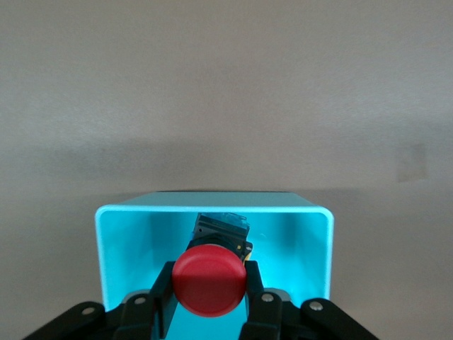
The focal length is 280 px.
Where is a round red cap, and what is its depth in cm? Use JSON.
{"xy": [209, 275], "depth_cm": 13.5}
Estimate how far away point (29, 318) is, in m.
0.259
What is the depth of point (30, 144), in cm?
23.3
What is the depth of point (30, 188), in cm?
24.0
